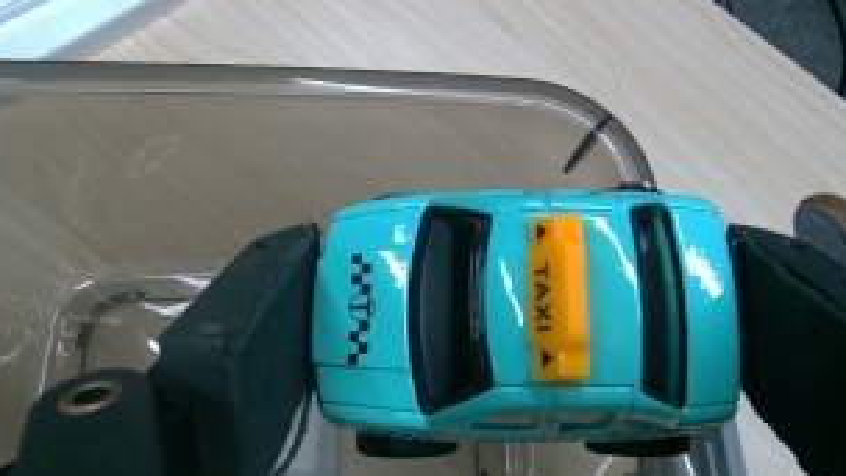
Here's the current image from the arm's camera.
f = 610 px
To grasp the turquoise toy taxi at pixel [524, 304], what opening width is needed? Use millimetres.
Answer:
roughly 32 millimetres
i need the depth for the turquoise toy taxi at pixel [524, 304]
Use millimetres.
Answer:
75 millimetres from the camera.
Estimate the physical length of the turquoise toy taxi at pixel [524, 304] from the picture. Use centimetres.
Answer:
Around 5.7 centimetres, longest side.
